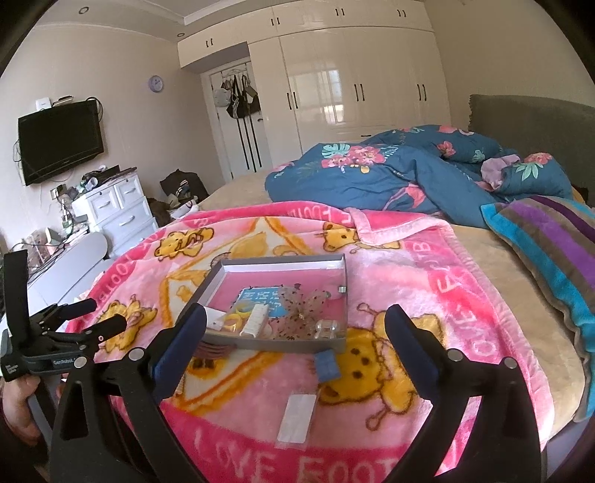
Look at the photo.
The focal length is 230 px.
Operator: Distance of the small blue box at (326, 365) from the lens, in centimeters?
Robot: 27.4cm
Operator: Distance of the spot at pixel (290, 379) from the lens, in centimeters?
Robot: 28.6cm
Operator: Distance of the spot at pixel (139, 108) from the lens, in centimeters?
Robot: 163.7cm
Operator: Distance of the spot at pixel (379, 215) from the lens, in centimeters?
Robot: 60.4cm
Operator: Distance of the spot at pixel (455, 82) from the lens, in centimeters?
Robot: 166.7cm
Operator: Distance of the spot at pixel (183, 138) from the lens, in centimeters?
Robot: 244.6cm
